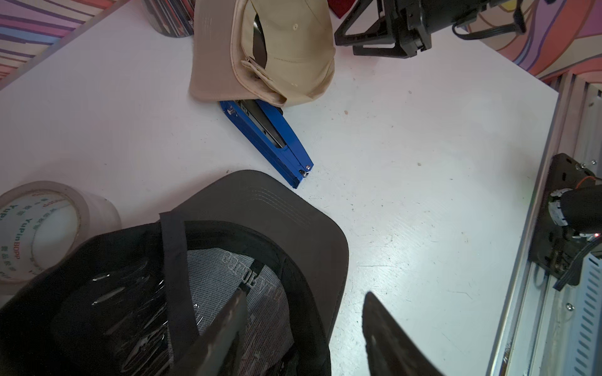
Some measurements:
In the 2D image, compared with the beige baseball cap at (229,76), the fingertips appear lower.
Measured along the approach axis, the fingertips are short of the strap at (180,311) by 3.9 cm.
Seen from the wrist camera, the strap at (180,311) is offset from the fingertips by 9.2 cm to the left.
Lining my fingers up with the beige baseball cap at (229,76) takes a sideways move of 9.6 cm to the left.
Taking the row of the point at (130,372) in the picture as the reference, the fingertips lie above it.
